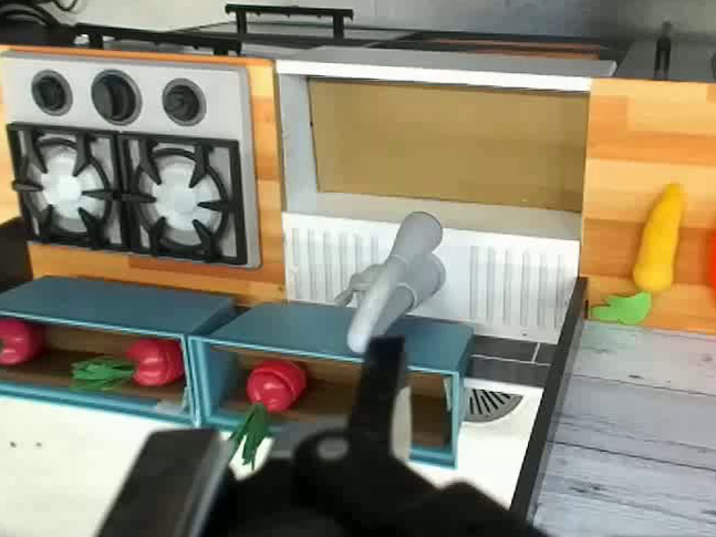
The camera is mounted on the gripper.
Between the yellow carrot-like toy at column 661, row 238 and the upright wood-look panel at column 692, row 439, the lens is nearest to the upright wood-look panel.
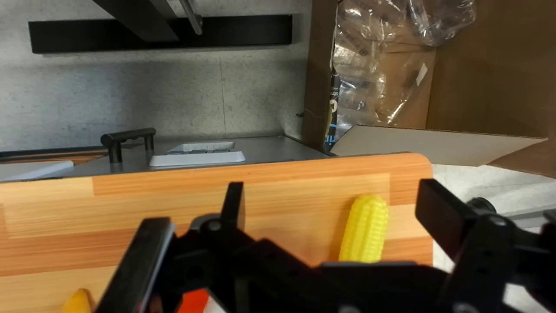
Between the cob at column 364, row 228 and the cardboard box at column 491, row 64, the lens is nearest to the cob.
